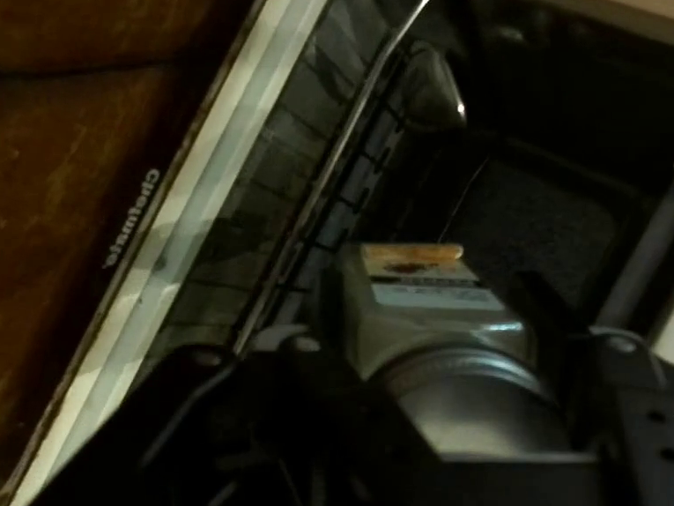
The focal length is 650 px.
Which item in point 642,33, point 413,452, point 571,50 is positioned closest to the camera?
point 413,452

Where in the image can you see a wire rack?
(345, 134)

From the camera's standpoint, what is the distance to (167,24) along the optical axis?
0.758ft

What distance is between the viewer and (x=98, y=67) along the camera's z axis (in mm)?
215

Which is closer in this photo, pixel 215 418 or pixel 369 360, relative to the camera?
pixel 215 418

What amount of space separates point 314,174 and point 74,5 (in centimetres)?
15.5

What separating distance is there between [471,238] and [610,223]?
0.282 feet

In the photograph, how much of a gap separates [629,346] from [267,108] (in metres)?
0.167

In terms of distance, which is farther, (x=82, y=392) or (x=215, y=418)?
(x=82, y=392)

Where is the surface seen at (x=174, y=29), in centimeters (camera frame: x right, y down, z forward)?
(-6.0, -8.3, 23.6)

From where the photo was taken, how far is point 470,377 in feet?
0.429

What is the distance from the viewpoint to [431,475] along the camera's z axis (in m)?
0.084

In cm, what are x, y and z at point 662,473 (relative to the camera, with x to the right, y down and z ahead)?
(4.2, 2.8, 8.6)

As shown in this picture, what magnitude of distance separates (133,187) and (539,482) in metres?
0.206

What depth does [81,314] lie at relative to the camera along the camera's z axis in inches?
10.48

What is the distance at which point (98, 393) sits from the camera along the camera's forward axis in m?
0.260

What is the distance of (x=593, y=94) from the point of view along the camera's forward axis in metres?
0.282

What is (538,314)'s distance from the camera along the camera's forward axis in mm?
148

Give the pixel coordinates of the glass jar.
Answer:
(433, 300)
